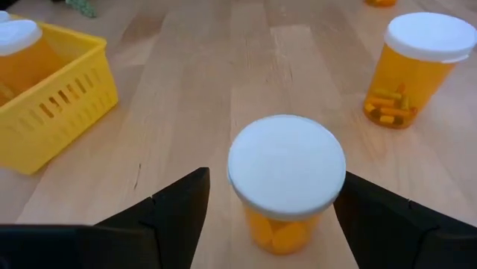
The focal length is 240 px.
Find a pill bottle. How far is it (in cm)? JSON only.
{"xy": [429, 38], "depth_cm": 13.6}
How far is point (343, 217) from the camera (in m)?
0.09
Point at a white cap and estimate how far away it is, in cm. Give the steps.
Position in the image: (287, 164)
Edge pixels: (228, 167), (345, 167)
Size in pixels = 345 - 228 = 117 px
Physical size: about 4.0 cm
Distance = focal length * physical size / size in pixels = 240 * 4.0 / 117 = 8.2 cm
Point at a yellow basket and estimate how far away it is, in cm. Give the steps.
Position in the image: (48, 115)
Edge pixels: (27, 173), (90, 36)
Size in pixels = sqrt((90 - 27)^2 + (173 - 36)^2) = 151 px
Physical size: about 11.2 cm
Distance = focal length * physical size / size in pixels = 240 * 11.2 / 151 = 17.8 cm
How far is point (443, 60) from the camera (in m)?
0.13
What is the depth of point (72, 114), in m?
0.18
